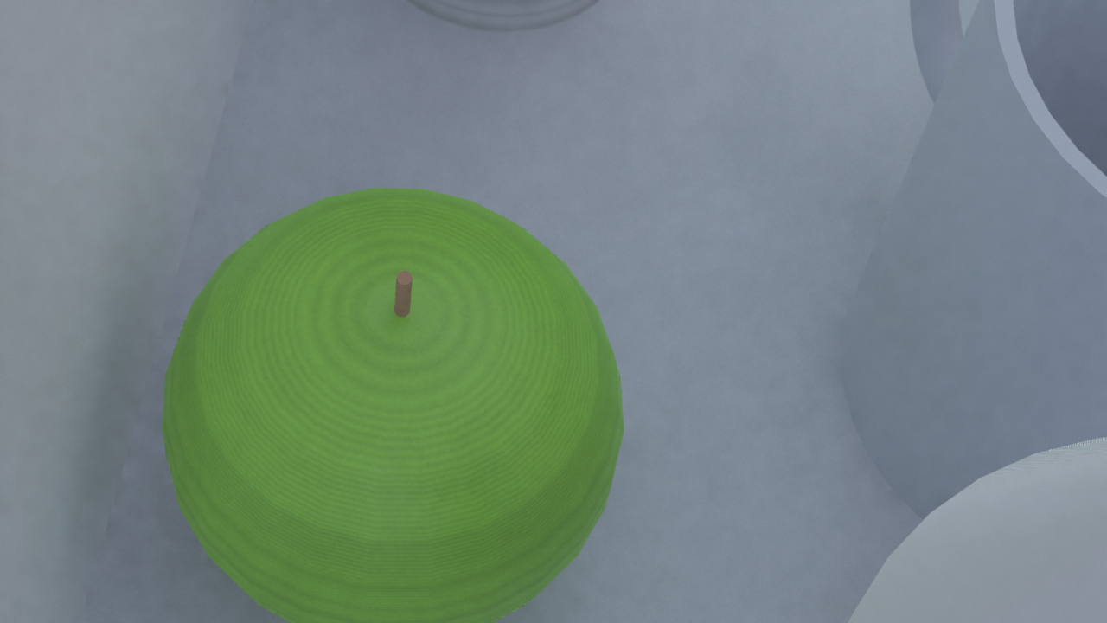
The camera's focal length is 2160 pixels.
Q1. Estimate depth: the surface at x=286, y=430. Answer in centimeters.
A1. About 33.9 cm

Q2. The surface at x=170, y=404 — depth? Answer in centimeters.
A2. About 35.9 cm

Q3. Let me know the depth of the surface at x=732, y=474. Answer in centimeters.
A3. About 41.8 cm

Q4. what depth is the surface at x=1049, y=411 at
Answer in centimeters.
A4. About 36.6 cm

